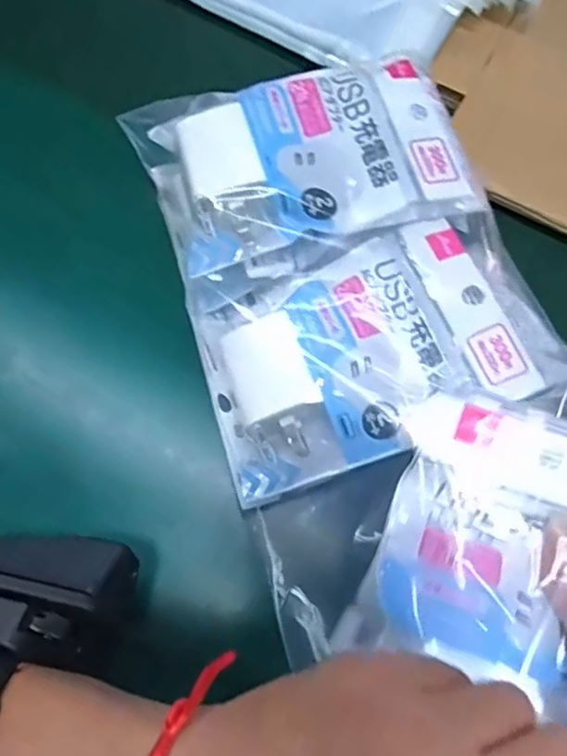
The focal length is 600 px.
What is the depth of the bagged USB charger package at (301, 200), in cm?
28.4
